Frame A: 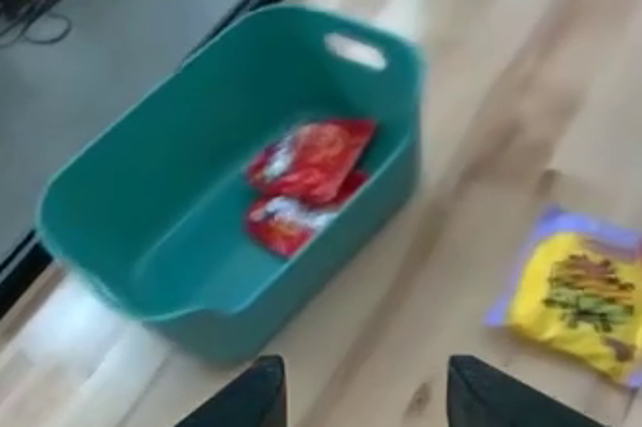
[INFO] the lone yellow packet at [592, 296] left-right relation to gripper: right
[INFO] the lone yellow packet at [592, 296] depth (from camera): 28.9 centimetres
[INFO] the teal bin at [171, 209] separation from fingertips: 32.1 centimetres
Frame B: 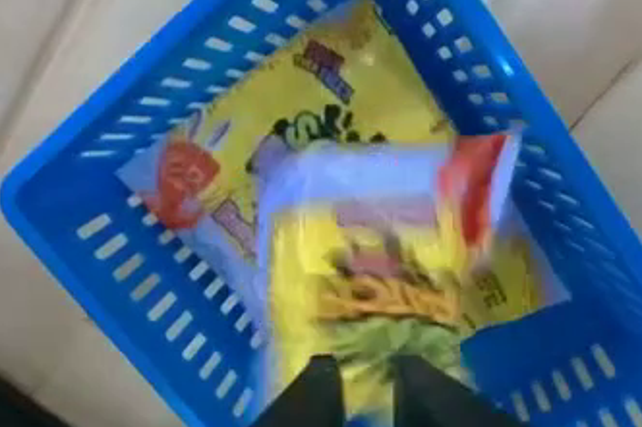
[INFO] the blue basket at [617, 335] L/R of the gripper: right
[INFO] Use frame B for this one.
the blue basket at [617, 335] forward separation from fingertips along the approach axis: 7.0 centimetres
